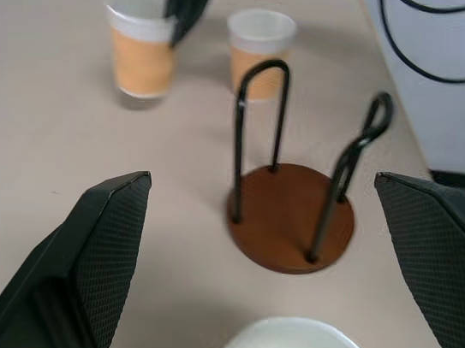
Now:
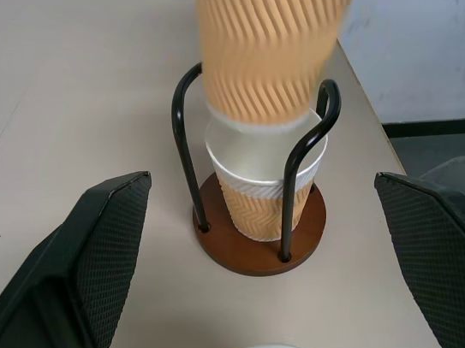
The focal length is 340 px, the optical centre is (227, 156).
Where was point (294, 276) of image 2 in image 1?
[319, 278]
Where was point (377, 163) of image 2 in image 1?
hidden
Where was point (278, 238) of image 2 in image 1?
[307, 240]
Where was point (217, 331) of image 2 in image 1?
[239, 318]
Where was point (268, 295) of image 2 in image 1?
[292, 292]
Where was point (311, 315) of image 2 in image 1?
[332, 318]
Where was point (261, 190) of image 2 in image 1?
moved
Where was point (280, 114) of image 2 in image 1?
moved
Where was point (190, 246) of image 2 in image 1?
[221, 236]
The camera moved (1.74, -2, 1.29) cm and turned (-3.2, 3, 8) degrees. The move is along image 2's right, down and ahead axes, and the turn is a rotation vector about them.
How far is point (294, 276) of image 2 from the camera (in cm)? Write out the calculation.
In image 1: (319, 278)
Lens distortion: small
Corrected for the turn = (319, 278) rotated by (3.2, -3, -8) degrees = (313, 243)
Shift in y = 243 - 276 = -33 px
Pixels from centre = 243 - 156 = 87 px
Depth = (focal length * move down - pixels from centre * move ahead) / shift = (340 * (-2) - 87 * 1.29) / (-33) = (-680 - 112.23) / (-33) = -792.23 / (-33) = 24.0 cm
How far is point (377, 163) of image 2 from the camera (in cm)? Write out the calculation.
In image 1: hidden, so can't triangulate
Depth by eye: about 30.3 cm
